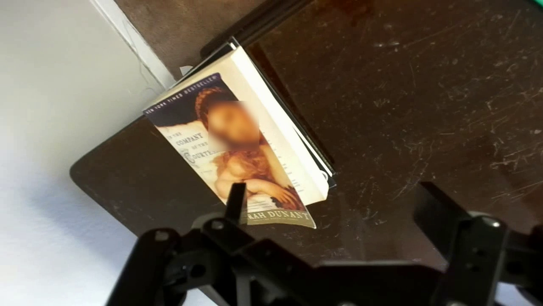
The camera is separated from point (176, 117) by three hundred eighty-five millimetres.
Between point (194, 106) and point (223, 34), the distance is eight hundred sixty-eight millimetres.
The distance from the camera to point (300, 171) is three hundred ninety-five millimetres.
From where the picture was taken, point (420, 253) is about four hundred ninety-five millimetres away.
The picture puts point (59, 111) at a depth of eight hundred ten millimetres.
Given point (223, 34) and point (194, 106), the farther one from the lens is point (223, 34).
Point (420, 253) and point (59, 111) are eight hundred ninety-two millimetres apart.
